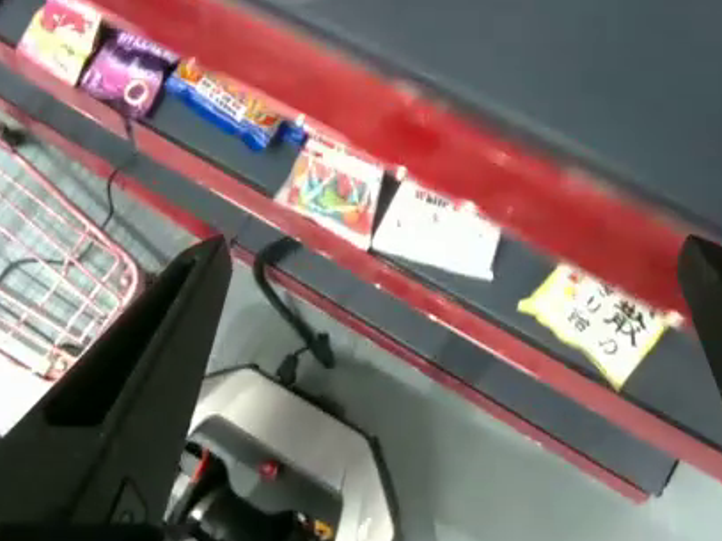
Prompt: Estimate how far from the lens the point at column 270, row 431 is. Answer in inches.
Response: About 40 inches.

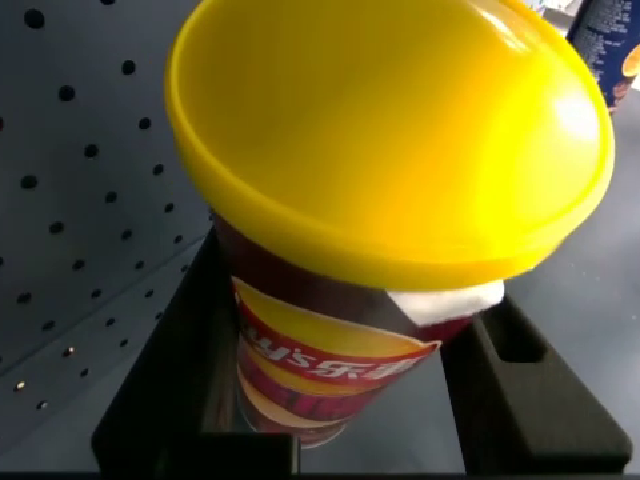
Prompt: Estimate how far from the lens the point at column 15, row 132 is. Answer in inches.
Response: About 6 inches.

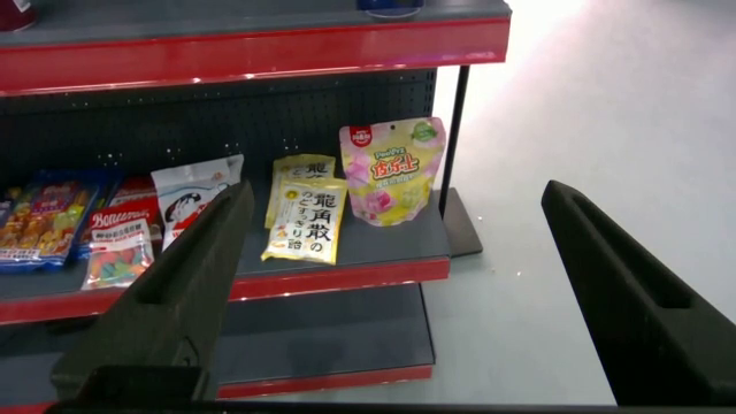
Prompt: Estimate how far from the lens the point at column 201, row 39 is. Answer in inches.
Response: About 13 inches.

